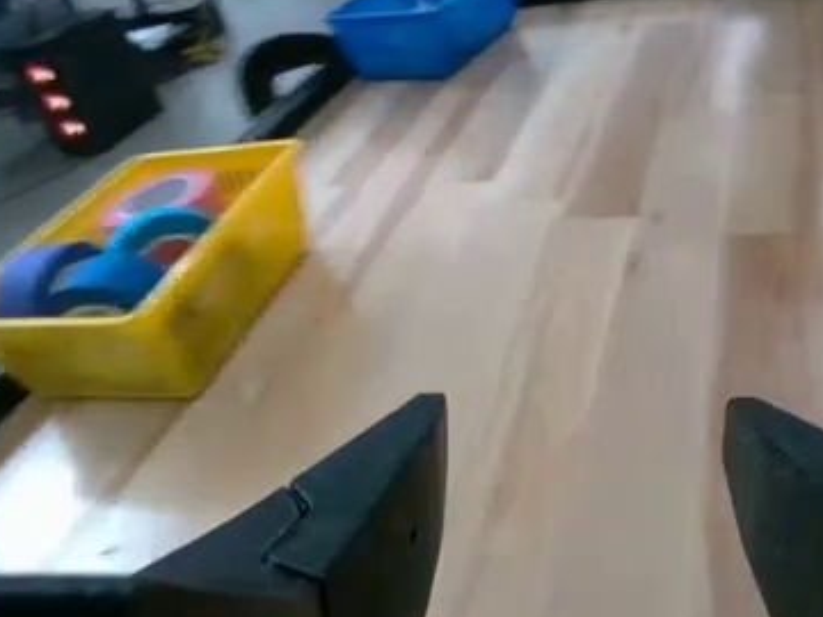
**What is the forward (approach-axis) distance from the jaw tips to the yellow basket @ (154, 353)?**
17.9 cm

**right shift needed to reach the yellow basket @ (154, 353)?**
nope

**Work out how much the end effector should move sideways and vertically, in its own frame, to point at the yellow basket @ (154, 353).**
16.0 cm left and 6.1 cm down

